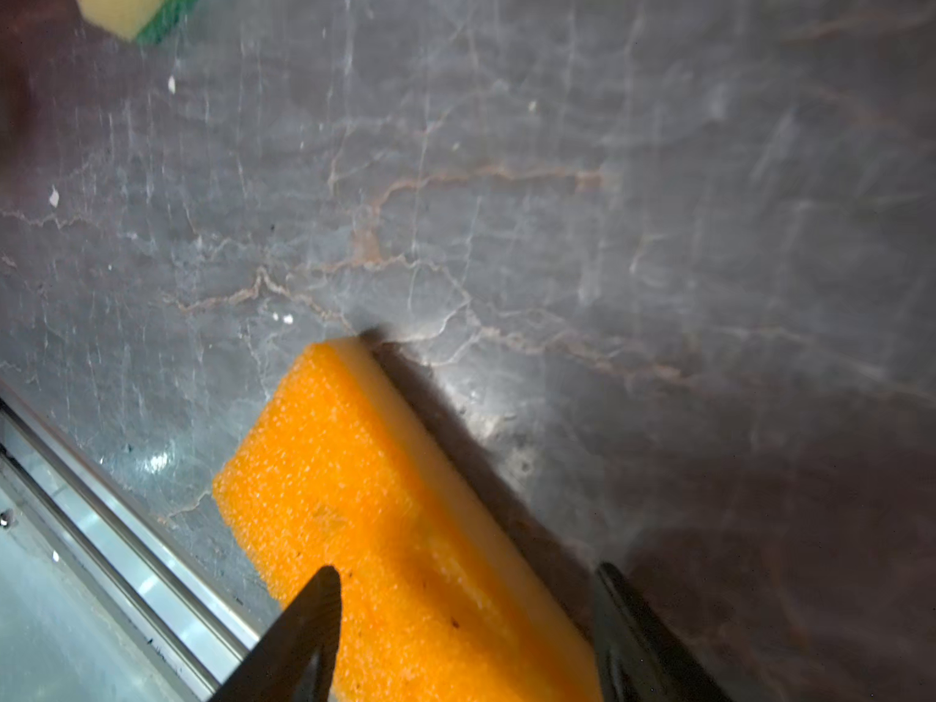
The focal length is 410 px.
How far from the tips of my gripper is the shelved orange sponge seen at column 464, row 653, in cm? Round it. 2 cm
